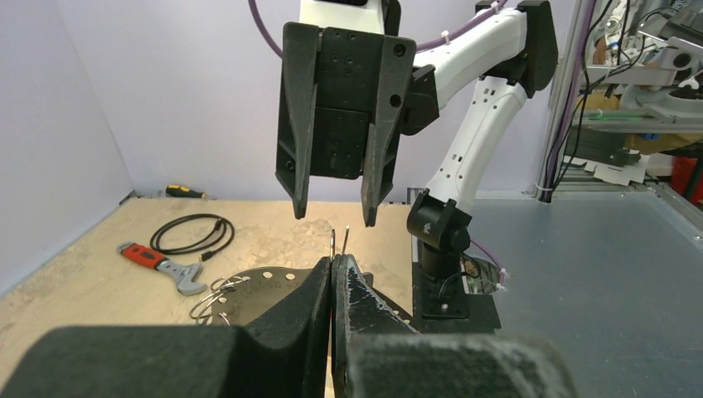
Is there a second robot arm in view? Yes, a white and black robot arm with its own gripper is in view.
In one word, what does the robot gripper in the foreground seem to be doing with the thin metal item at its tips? Holding
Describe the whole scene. Dark gripper fingers at the bottom of the view come together around something thin and metallic, while a white and black robot arm with an open two-jaw gripper hangs above. On the light brown work surface to the left are an adjustable wrench, a coiled black cable, a screwdriver and a dark flat piece with metal tools by it. To the right is a grey surface, with cluttered shelves of equipment behind it.
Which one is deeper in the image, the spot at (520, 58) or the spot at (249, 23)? spot at (249, 23)
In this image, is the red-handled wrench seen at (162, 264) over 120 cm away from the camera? No.
